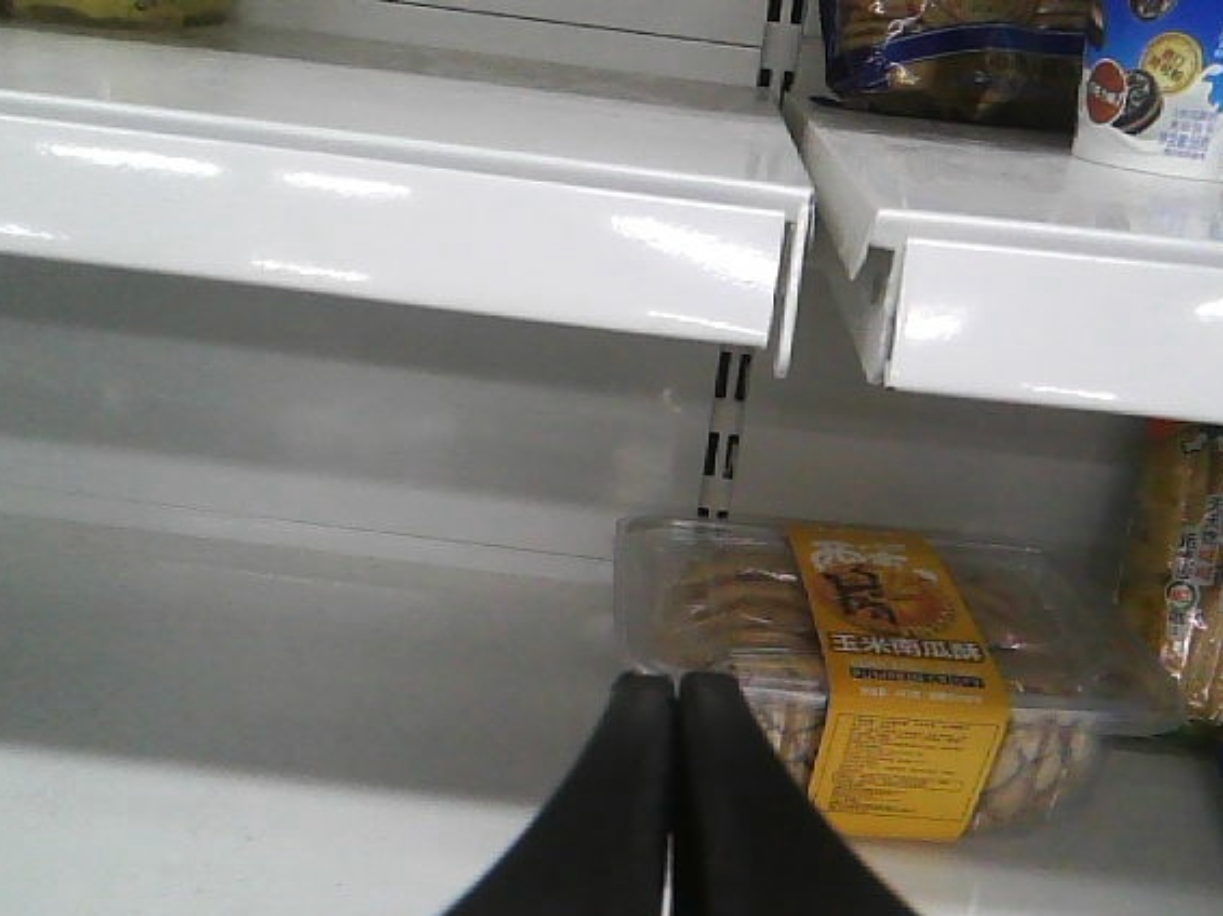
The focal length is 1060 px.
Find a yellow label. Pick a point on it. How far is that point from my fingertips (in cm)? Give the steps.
Where the fingertips would meet: pixel (680, 749), depth ≈ 12.0 cm
Yellow label: pixel (897, 672), depth ≈ 43.3 cm
Ahead = object depth - fingertip depth = 43.3 - 12.0 = 31.3 cm
Right of the fingertips ≈ 8.8 cm
Down from the fingertips ≈ 4.7 cm
Total distance = sqrt(ahead^2 + right^2 + down^2) = sqrt(31.3^2 + 8.8^2 + 4.7^2) = 32.9 cm
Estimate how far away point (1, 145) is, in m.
0.221
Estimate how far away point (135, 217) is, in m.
0.223
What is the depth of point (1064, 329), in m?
0.200
